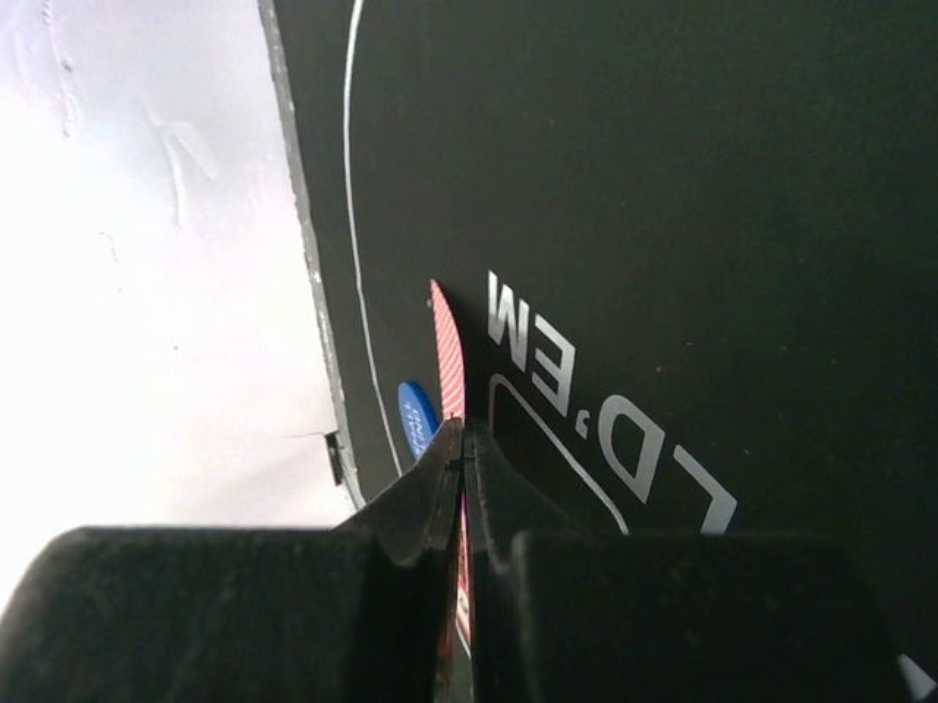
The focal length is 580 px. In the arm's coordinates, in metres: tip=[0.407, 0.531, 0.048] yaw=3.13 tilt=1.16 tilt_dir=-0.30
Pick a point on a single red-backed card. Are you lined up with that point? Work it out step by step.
Single red-backed card: at (447, 359)
Spot straight below the gripper: (539, 410)
Offset right in the image ~ -0.055 m
Offset up in the image ~ -0.017 m (as if seen from straight overhead; perspective puts the point's pixel above the landing spot)
Image right, in the arm's axes = (cos(yaw), sin(yaw)) = (cos(3.13), sin(3.13)) = (-1.000, 0.012)
Image up, in the arm's axes = (-sin(yaw), cos(yaw)) = (-0.012, -1.000)
Move = offset right * image right + offset up * image up = -0.055 * (-1.000, 0.012) + (-0.017) * (-0.012, -1.000) = (0.055, 0.016) m
Target = tip + move = (0.407, 0.531) + (0.055, 0.016) = (0.462, 0.547) m
Distance to move = sqrt(0.055**2 + 0.016**2) = 0.057 m
Lined up (within 0.02 m)? 0.057 >= 0.02, so no
